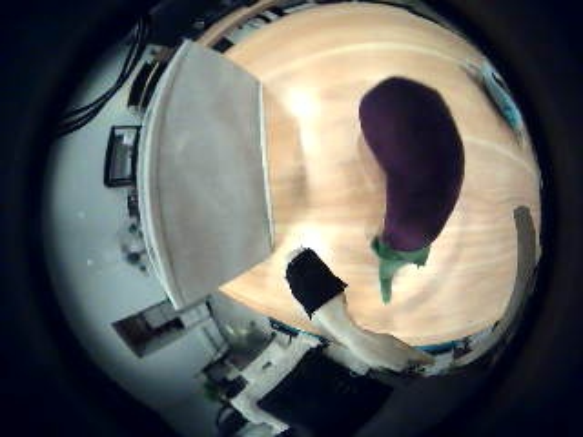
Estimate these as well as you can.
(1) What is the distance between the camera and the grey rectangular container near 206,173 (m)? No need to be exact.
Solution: Looks like 0.12 meters.
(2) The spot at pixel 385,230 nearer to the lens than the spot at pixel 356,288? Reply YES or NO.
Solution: YES.
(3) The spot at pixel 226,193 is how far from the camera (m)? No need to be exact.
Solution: Looks like 0.14 meters.
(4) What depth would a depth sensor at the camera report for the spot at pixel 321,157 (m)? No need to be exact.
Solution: It's 0.16 meters away.
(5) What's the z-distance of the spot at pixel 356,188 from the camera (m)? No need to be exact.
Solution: The depth is 0.15 meters.
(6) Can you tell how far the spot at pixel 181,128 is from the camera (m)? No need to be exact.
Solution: 0.09 meters from the camera.
